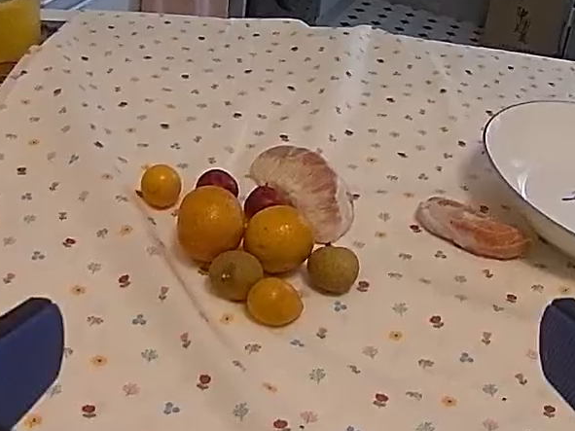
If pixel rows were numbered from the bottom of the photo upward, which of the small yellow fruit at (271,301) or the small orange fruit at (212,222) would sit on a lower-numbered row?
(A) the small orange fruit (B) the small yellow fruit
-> B
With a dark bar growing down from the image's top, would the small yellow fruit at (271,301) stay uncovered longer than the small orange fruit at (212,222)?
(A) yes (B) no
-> A
